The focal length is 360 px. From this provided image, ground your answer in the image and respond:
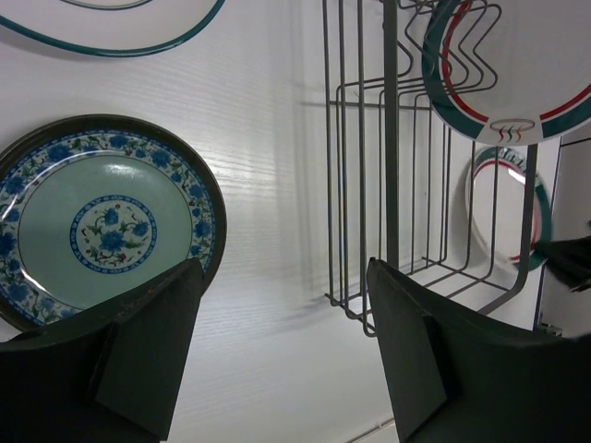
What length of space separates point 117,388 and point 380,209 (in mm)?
351

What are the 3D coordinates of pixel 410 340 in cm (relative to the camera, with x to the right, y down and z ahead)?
(3.0, 3.2, 9.6)

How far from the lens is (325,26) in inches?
13.04

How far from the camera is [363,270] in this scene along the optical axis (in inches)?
15.70

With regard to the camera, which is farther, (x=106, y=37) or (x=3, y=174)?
(x=106, y=37)

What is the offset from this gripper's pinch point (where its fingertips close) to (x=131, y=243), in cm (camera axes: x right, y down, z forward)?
(-10.9, -0.4, 10.0)

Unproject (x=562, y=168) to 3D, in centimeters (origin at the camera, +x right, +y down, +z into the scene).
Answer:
(68.9, -14.0, 93.5)

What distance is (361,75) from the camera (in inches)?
14.03

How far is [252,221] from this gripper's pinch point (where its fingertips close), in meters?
0.167

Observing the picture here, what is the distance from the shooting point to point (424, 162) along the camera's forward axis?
1.485 ft

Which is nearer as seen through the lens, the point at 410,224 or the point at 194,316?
the point at 194,316

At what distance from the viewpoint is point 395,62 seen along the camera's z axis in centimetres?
23.5

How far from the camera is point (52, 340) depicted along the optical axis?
69mm

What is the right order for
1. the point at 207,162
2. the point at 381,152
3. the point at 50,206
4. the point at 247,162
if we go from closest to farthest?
the point at 50,206 → the point at 207,162 → the point at 247,162 → the point at 381,152

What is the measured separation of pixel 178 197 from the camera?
265 millimetres

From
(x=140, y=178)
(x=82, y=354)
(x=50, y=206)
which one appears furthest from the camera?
(x=140, y=178)

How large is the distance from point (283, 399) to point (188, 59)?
0.317 m

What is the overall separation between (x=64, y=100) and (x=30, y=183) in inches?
2.13

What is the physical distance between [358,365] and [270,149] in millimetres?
274

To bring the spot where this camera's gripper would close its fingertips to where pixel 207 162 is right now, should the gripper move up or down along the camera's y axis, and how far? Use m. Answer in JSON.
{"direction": "up", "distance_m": 0.064}

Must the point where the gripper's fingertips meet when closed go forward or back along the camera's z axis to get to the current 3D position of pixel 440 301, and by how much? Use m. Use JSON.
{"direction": "back", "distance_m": 0.053}

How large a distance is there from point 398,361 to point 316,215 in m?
0.251

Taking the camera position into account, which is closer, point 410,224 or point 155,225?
point 155,225

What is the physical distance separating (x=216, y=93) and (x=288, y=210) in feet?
0.386

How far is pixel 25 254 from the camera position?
0.212m

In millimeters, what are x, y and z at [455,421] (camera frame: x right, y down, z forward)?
(31, 40, 72)

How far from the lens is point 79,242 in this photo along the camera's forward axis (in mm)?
230
